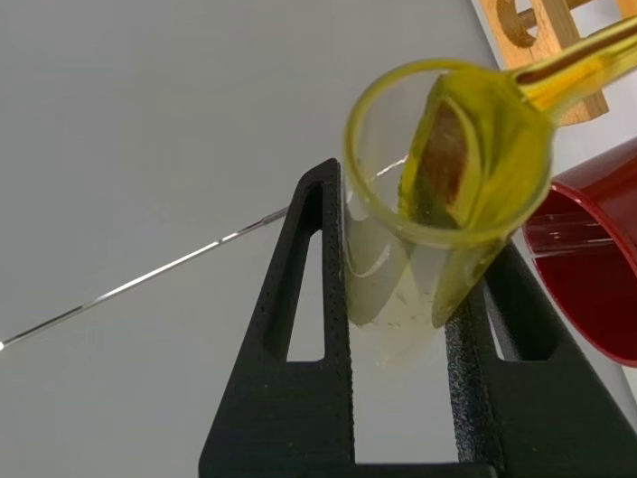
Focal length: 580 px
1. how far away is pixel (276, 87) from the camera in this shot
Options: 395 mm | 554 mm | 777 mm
395 mm
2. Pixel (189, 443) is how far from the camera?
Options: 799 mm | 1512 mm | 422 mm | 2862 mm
422 mm
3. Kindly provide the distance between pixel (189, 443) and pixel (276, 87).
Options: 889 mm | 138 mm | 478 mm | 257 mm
257 mm
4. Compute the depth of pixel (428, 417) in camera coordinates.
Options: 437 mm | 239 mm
437 mm
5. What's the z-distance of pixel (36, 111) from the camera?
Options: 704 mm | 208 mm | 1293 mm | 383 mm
383 mm
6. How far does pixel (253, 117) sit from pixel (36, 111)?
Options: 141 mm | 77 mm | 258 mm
141 mm
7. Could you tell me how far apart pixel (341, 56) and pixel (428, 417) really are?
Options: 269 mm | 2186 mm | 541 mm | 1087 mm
269 mm
